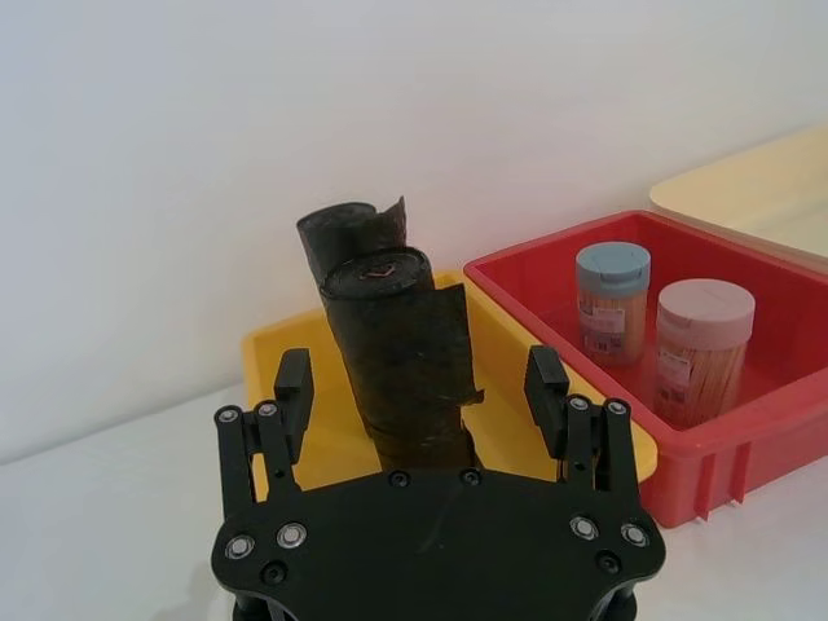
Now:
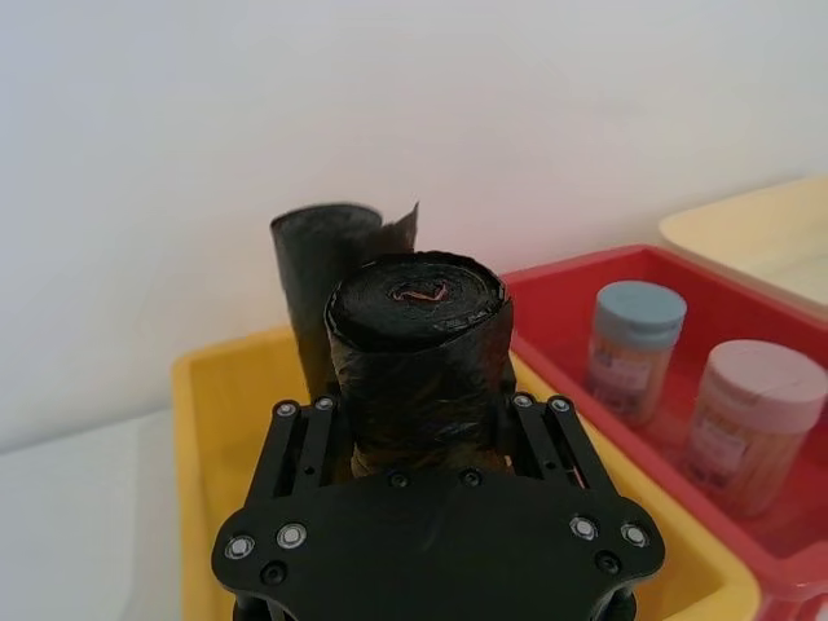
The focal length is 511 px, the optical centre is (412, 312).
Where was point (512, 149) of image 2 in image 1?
[499, 144]
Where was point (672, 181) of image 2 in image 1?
[660, 148]
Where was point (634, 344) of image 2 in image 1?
[606, 294]
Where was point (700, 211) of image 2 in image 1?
[691, 171]
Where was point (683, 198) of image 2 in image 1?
[675, 161]
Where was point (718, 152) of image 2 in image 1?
[703, 114]
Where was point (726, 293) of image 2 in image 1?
[701, 242]
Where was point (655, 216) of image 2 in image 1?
[649, 181]
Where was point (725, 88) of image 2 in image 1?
[697, 56]
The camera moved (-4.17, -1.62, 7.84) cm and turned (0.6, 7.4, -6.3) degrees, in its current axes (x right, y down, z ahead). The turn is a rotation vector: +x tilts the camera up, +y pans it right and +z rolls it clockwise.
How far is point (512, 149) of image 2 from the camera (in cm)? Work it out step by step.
Match in image 1: (499, 144)
Lens distortion: small
Corrected for the turn = (499, 144) rotated by (-0.6, -7.4, 6.3) degrees = (449, 159)
Shift in x = 449 - 512 = -63 px
Pixels from centre = 449 - 412 = 37 px
Depth = (focal length · move right - pixels from centre · move ahead) / shift = (511 · (-4.17) - 37 · 7.84) / (-63) = (-2130.87 - 290.08) / (-63) = -2420.95 / (-63) = 38.4 cm
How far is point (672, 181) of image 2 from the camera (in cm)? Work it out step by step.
Match in image 1: (660, 148)
Lens distortion: small
Corrected for the turn = (660, 148) rotated by (-0.6, -7.4, 6.3) degrees = (597, 186)
Shift in x = 597 - 672 = -75 px
Pixels from centre = 597 - 412 = 185 px
Depth = (focal length · move right - pixels from centre · move ahead) / shift = (511 · (-4.17) - 185 · 7.84) / (-75) = (-2130.87 - 1450.4) / (-75) = -3581.27 / (-75) = 47.8 cm
